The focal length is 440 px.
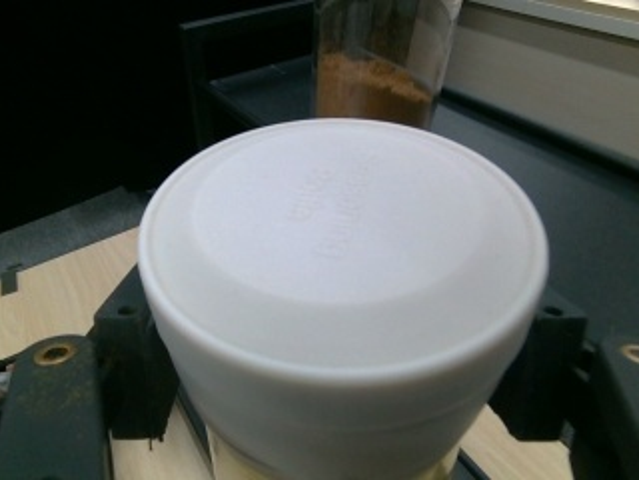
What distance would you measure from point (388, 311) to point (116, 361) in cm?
4.7

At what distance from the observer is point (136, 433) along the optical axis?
0.08m

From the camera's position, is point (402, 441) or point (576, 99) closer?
point (402, 441)

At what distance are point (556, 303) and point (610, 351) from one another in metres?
0.01

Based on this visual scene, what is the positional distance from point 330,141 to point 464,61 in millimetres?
1744

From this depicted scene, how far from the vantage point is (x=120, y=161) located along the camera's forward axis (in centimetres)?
137.0

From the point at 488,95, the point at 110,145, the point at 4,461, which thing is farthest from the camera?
the point at 488,95

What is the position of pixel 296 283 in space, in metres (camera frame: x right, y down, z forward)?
(-0.003, 0.006, 0.061)

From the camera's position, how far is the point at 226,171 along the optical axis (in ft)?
0.26

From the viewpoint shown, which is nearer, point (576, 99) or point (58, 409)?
point (58, 409)

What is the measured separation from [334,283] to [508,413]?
0.155 feet

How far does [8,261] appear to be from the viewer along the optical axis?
1344 mm

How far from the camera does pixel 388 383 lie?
53 millimetres

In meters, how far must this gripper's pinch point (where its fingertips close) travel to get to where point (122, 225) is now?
1.55

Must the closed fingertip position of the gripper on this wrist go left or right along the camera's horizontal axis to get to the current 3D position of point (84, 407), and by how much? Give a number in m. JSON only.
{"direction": "left", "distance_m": 0.029}

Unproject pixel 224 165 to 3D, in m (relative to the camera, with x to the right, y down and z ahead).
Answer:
(-0.018, -0.014, 0.080)

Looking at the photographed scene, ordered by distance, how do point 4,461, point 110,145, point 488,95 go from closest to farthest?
point 4,461
point 110,145
point 488,95

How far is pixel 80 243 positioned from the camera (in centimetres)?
141.6

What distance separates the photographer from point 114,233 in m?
1.46

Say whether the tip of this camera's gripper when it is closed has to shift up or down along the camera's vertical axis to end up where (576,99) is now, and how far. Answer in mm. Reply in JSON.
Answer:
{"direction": "up", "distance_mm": 446}

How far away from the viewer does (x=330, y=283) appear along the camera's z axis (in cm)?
6.2

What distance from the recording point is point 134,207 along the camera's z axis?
61.91 inches

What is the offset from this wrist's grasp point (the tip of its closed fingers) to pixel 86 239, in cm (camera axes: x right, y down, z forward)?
(-80.6, -1.0, 132.1)

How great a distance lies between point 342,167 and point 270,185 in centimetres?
1.4

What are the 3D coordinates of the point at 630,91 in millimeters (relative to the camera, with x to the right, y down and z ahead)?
(881, -426, 1322)

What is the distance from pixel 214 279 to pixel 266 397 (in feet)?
0.06
